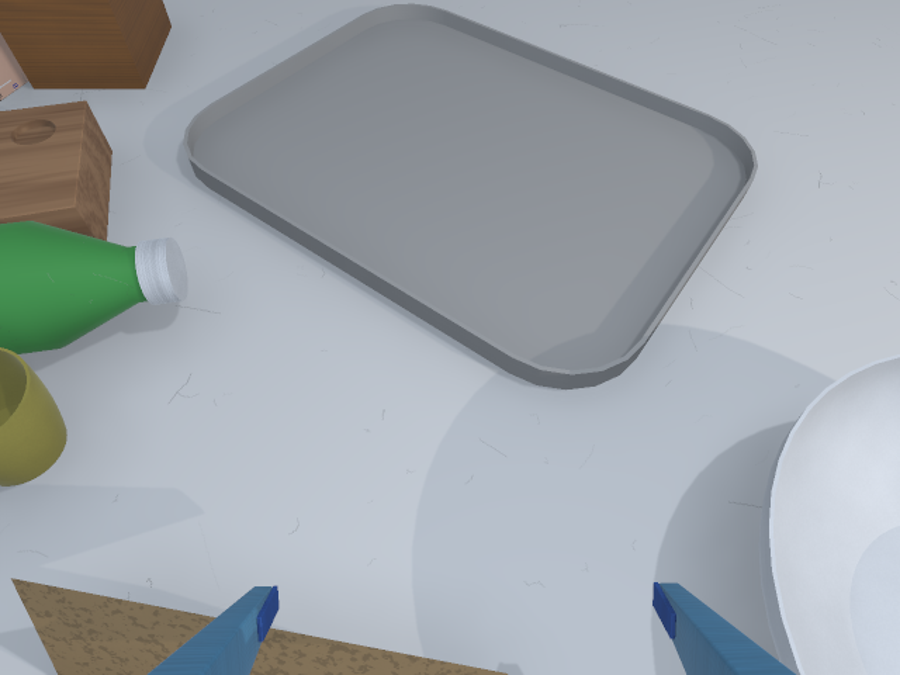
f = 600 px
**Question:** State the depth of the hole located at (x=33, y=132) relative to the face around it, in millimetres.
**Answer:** about 4 mm

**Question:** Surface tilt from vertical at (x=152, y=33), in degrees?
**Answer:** about 0°

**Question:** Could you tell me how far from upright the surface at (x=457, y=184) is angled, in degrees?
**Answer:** about 90°

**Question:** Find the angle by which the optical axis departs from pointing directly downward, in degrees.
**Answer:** about 35°

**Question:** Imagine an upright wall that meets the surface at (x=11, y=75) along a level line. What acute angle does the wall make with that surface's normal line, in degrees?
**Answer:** about 90°

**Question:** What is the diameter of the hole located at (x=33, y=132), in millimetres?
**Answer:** about 23 mm

